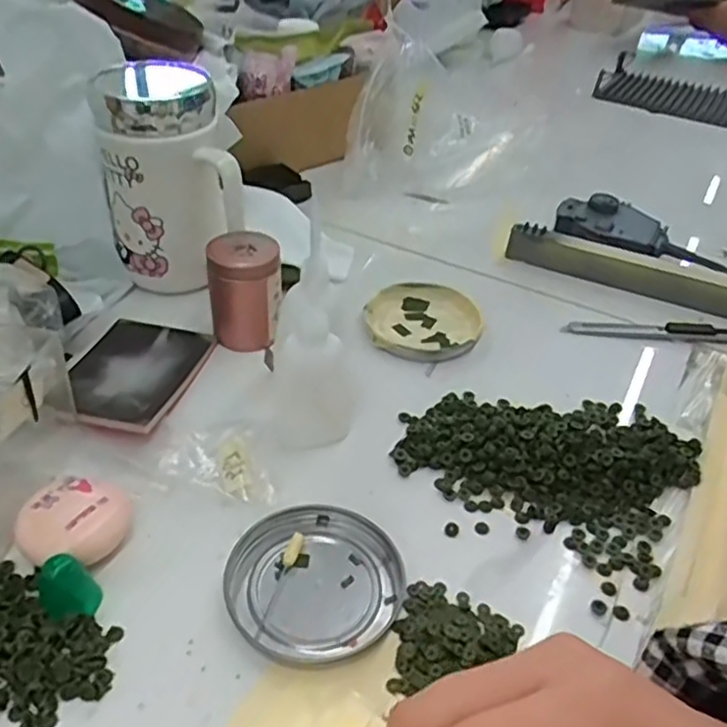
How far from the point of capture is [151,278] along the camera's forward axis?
482mm

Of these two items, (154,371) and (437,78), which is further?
(437,78)

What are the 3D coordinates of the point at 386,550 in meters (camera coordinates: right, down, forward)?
(0.011, 0.089, 0.336)

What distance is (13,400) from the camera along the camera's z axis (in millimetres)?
319

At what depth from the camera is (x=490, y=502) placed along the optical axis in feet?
1.206

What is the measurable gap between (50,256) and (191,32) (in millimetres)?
225

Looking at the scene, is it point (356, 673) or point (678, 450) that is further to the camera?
point (678, 450)

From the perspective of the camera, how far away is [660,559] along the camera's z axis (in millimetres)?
342

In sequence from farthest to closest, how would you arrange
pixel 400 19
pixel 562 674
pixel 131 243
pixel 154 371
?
1. pixel 400 19
2. pixel 131 243
3. pixel 154 371
4. pixel 562 674

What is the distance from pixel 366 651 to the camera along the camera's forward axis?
30.0 cm

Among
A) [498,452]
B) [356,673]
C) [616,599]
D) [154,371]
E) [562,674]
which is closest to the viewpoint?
[562,674]

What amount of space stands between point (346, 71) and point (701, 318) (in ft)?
1.223

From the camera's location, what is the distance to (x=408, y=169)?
2.104ft

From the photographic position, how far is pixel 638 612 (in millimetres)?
323

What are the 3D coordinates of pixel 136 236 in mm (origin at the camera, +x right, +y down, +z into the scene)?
(-151, -84, 466)

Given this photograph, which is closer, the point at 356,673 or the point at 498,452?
the point at 356,673

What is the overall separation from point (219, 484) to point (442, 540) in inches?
4.52

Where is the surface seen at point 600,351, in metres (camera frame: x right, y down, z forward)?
(0.177, -0.009, 0.524)

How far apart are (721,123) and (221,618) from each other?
0.840 metres

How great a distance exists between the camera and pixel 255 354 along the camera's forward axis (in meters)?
0.457

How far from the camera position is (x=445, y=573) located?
1.093ft

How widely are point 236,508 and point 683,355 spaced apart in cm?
32.2

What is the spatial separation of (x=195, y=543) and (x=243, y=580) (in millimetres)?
31
